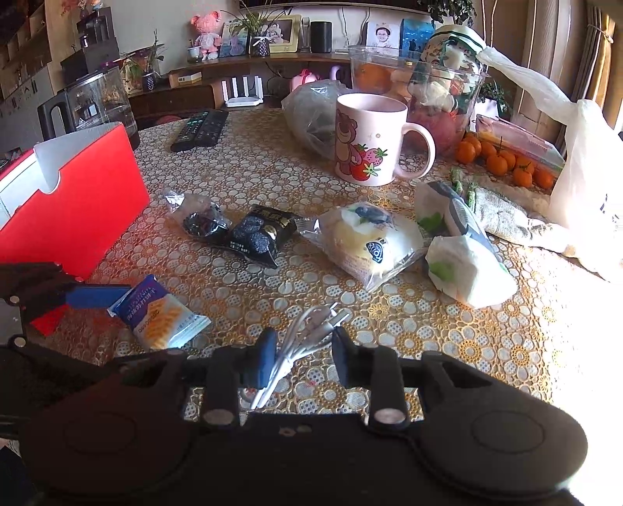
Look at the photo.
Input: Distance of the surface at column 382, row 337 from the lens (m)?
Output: Around 0.195 m
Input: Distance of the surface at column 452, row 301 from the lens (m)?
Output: Around 0.212 m
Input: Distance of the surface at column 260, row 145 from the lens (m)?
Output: Around 0.411 m
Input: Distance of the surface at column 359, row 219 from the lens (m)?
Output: Around 0.219 m
